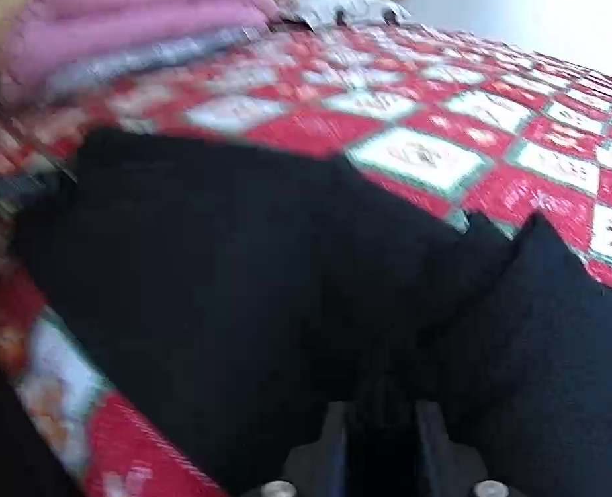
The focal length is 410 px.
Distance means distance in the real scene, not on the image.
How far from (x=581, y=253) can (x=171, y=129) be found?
1.099 ft

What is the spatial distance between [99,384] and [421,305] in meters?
0.134

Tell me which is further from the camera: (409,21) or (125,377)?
(409,21)

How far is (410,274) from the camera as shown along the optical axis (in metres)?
0.155

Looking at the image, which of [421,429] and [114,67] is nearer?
[421,429]

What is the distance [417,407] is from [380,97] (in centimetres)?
35.9

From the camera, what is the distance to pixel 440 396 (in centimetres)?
11.8

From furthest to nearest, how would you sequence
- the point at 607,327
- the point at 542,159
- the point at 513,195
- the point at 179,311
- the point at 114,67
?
the point at 114,67, the point at 542,159, the point at 513,195, the point at 179,311, the point at 607,327

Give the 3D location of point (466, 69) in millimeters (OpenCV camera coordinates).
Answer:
(238, -290, 568)

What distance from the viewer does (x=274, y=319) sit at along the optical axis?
0.503ft

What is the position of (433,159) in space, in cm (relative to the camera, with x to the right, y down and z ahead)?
(8.7, -6.4, 27.3)

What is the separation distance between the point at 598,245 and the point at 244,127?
0.910 feet

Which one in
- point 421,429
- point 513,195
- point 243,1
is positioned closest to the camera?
point 421,429

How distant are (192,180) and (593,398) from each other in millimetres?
229

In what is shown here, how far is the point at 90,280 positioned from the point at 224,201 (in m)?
0.082

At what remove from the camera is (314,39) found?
766 millimetres

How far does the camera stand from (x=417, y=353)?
0.131 meters

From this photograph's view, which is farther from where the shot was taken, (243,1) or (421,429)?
(243,1)

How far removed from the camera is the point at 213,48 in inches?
29.29

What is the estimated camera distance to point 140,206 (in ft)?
0.755

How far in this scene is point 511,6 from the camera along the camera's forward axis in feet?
5.315

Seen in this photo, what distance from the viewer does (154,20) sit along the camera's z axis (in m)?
0.634

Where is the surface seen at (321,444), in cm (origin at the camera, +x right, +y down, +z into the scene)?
(0.3, 4.6, 9.0)
